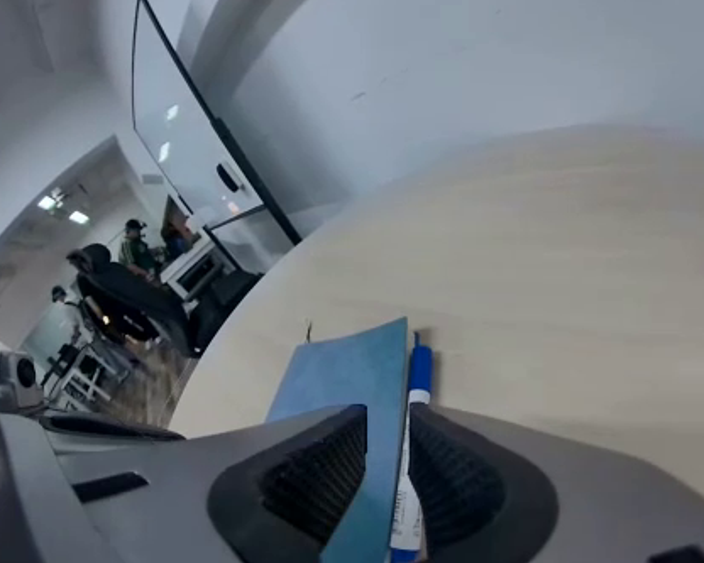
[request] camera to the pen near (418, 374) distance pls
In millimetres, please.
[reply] Roughly 183 mm
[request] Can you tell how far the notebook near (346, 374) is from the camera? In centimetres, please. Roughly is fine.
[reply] Roughly 23 cm
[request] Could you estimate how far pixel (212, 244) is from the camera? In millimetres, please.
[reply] Roughly 2357 mm
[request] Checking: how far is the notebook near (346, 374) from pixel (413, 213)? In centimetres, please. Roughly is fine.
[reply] Roughly 31 cm
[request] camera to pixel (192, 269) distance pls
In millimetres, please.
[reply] Roughly 2298 mm
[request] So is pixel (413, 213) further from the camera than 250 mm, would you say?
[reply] Yes
